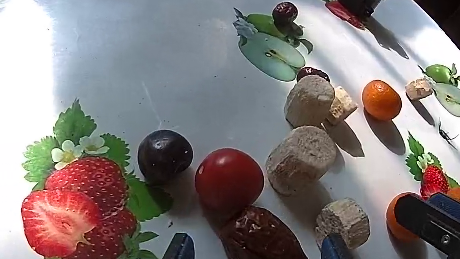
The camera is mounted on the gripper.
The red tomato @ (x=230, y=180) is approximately 3.1 cm in width.
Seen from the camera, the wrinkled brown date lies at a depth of 12.6 cm.
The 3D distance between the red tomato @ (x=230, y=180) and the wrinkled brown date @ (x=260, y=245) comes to 3.2 cm.
